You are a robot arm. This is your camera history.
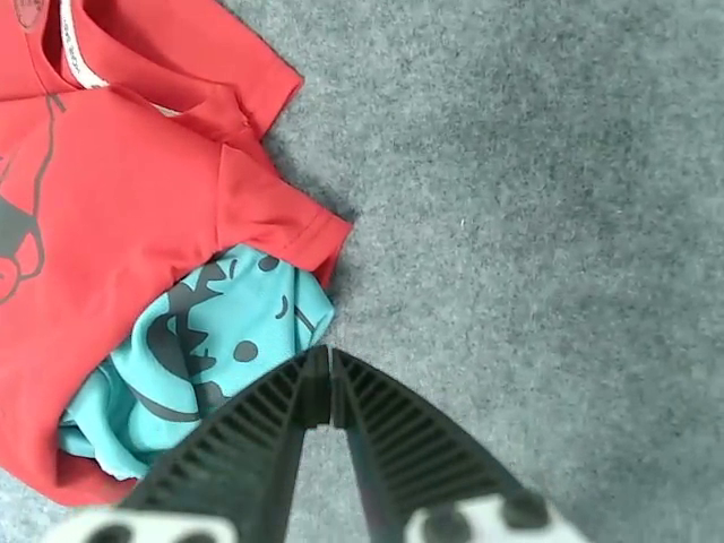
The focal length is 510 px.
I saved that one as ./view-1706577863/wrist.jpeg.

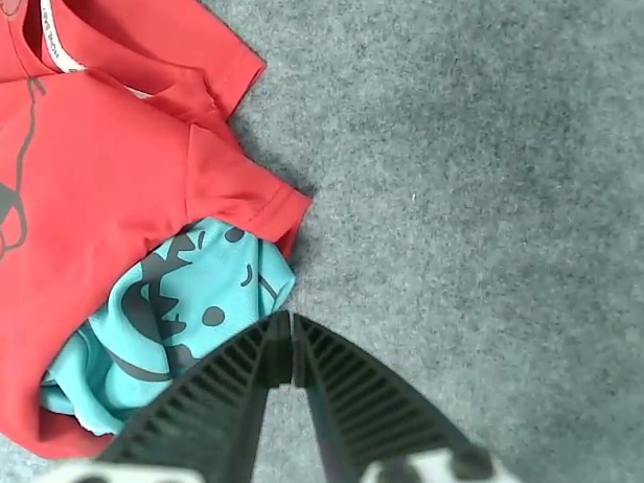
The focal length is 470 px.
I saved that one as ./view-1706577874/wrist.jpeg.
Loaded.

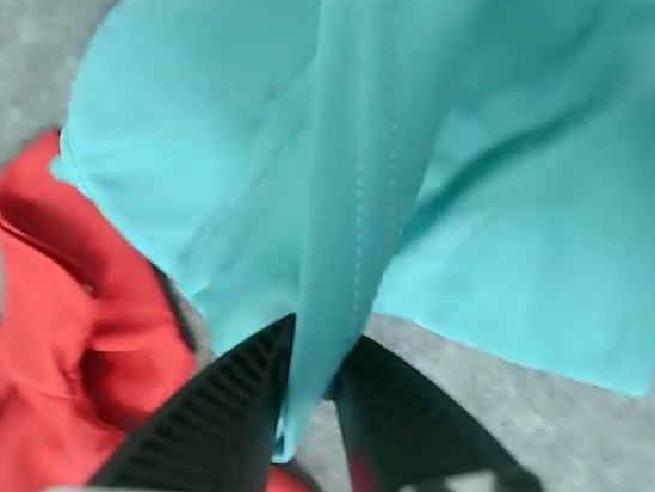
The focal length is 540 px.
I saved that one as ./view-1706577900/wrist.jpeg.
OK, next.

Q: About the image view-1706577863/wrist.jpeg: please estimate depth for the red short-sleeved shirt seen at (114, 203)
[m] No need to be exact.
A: 0.21 m
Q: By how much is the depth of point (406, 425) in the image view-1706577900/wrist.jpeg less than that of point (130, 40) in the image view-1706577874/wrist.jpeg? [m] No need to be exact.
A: 0.14 m
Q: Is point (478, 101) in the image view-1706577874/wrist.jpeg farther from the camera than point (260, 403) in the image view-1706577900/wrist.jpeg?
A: yes
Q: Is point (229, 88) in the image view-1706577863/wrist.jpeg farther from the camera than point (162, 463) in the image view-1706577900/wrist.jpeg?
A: yes
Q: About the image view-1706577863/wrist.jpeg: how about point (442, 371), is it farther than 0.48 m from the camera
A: no
